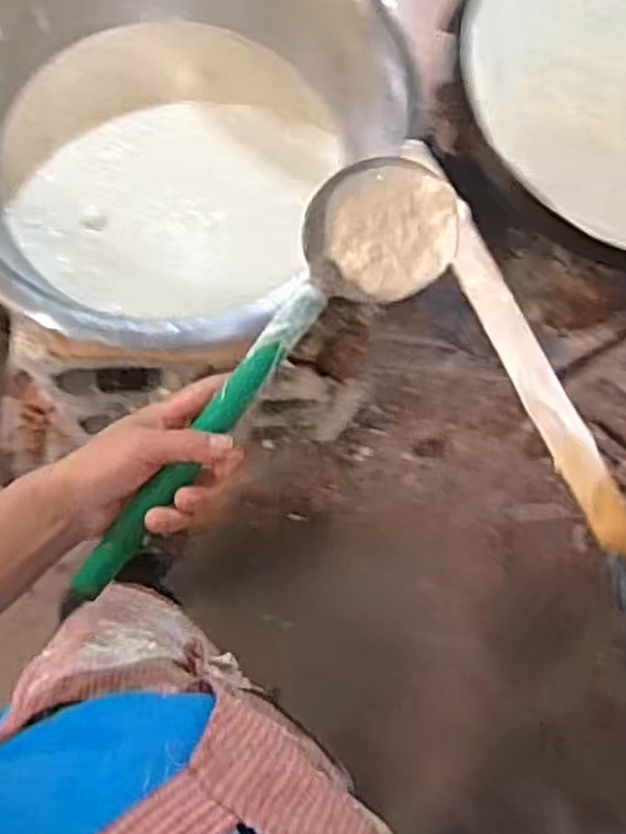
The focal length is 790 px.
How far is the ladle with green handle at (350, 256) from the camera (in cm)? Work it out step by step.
Opposite edges: (61, 603), (458, 232)
Physical span ≈ 34.1 cm
Apparent span = √((458 - 61)² + (603 - 232)²) = 543 px
Depth = focal length · physical span / apparent span = 790 · 34.1 / 543 = 49.6 cm
